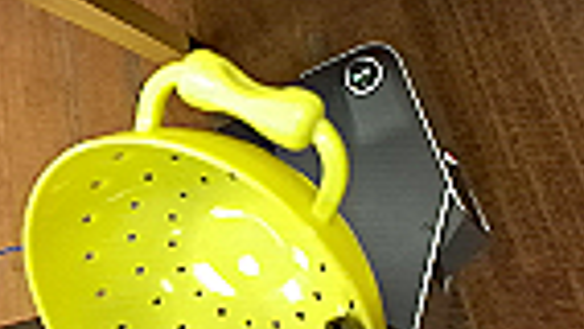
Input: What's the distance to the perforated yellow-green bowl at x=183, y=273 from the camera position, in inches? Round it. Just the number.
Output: 6
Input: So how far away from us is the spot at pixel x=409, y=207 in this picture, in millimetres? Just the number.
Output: 466
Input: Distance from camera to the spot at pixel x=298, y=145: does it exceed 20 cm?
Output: No
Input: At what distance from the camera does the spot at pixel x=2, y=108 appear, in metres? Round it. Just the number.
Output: 1.57
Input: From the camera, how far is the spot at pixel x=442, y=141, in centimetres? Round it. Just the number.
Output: 50
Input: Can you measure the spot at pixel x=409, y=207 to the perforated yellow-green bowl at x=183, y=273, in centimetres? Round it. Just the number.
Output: 36
